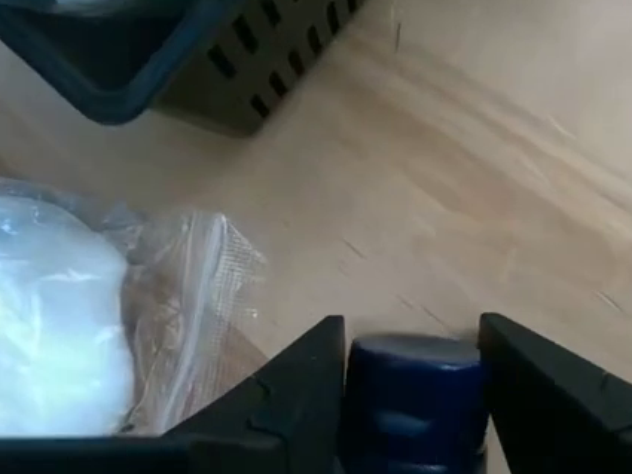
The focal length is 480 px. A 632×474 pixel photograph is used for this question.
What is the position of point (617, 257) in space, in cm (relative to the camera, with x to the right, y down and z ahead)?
(6.5, 0.4, 9.7)

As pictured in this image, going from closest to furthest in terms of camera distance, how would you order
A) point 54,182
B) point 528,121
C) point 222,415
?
point 222,415 → point 528,121 → point 54,182

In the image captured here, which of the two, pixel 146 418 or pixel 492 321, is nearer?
pixel 492 321

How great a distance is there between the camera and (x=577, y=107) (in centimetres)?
10.5

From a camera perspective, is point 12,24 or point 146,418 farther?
point 146,418

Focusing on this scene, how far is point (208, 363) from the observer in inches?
4.78

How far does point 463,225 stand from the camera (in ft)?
0.358

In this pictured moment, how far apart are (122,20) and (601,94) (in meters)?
0.100

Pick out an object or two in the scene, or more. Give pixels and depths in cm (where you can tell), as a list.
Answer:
- dark blue tube [409,404]: 8.4 cm
- black mesh tray [186,55]

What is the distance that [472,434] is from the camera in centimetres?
8.5

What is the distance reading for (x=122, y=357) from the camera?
124 millimetres

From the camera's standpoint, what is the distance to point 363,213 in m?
0.117

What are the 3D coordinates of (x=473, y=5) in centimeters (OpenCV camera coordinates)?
(4.0, -5.8, 11.8)

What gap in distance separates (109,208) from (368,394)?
3.65 inches

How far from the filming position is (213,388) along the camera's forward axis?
0.394 feet

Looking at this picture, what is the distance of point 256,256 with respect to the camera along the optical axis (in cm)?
12.4

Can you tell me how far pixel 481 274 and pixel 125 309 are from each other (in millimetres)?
89

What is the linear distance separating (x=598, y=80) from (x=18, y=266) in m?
0.142
